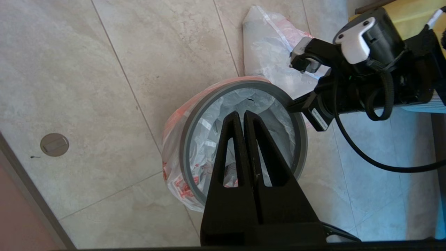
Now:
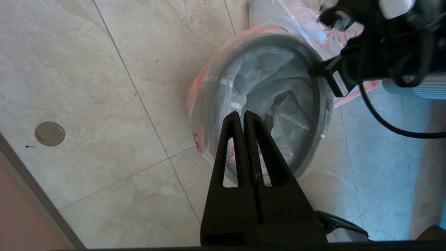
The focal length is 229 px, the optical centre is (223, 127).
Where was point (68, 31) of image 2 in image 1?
[77, 49]
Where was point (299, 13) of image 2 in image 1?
[288, 34]
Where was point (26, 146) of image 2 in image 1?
[31, 157]
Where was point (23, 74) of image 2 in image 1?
[33, 89]
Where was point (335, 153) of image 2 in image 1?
[328, 164]
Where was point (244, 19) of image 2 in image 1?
[239, 39]
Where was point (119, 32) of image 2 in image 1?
[123, 51]
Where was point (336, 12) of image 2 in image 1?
moved
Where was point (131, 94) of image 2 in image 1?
[133, 107]
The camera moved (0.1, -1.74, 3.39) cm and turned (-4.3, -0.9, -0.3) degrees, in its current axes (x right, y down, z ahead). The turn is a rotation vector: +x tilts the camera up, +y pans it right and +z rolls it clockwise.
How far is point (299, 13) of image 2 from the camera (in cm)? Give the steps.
Match in image 1: (288, 34)
Lens distortion: small
With the camera's turn undone = (288, 34) rotated by (4.3, 0.9, 0.3) degrees = (295, 13)
Shift in x = 295 - 299 = -4 px, too small to triangulate
Depth ≈ 56.1 cm
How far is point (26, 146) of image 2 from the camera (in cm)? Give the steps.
Match in image 1: (31, 157)
Lens distortion: small
With the camera's turn undone = (31, 157) rotated by (4.3, 0.9, 0.3) degrees = (38, 138)
Shift in x = 38 - 26 = 12 px
Pixels from centre = 38 - 223 = -185 px
Depth = (focal length × move right - pixels from centre × move ahead) / shift = (229 × 0.1 - (-185) × 3.39) / 12 = (22.9 - (-627.15)) / 12 = 650.05 / 12 = 54.2 cm
